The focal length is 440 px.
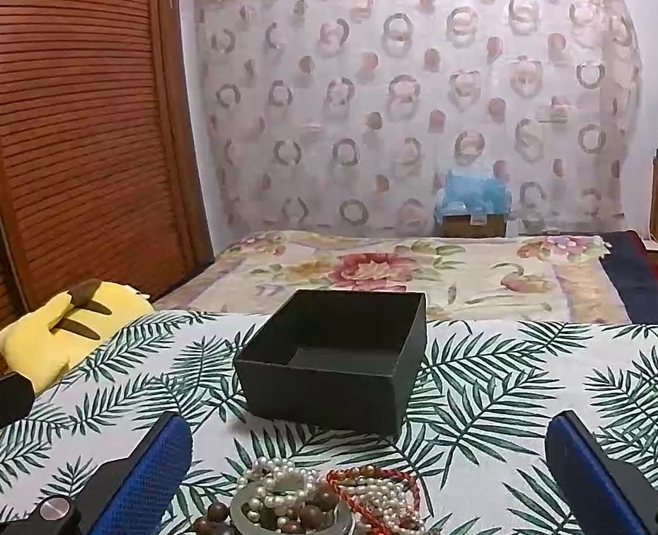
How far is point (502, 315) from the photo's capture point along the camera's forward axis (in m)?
0.970

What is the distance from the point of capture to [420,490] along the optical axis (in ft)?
0.817

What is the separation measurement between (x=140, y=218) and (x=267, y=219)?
1.213m

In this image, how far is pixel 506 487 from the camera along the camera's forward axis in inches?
9.26

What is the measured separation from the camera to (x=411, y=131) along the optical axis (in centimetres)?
208.8

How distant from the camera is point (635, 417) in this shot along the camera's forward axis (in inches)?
10.12

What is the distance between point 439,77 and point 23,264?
1.906m

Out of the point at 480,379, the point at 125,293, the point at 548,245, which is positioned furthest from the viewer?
the point at 548,245

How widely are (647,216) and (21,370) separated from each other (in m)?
2.553

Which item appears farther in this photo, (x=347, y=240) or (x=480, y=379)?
(x=347, y=240)

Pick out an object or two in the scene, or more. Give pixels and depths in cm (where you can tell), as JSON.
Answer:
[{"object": "pearls", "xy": [287, 484], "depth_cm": 23.8}, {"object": "leaf-print counter", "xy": [620, 385], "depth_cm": 29.4}, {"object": "box", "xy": [337, 360]}, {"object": "jade bangle", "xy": [294, 533]}]

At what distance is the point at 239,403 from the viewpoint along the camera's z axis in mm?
365

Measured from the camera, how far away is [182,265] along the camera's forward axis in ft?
4.880

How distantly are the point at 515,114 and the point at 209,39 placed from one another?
168.5cm

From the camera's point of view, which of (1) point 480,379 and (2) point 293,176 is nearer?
(1) point 480,379

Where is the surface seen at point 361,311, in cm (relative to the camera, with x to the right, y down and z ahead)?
(3.1, 4.1, 40.8)

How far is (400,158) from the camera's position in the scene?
214.8 cm

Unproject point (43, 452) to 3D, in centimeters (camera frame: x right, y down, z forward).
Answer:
(-27.2, 16.4, 31.5)
